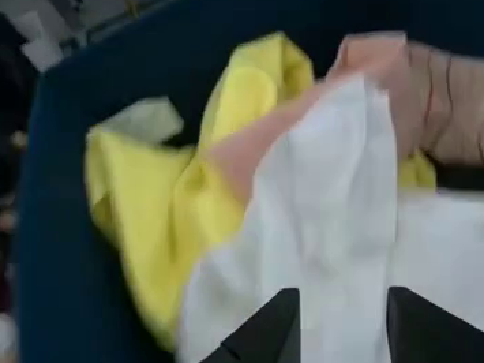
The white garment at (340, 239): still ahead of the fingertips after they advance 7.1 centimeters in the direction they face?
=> yep
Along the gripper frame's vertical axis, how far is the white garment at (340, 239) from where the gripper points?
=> down: 2.3 centimeters
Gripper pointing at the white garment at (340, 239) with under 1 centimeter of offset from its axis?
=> nope
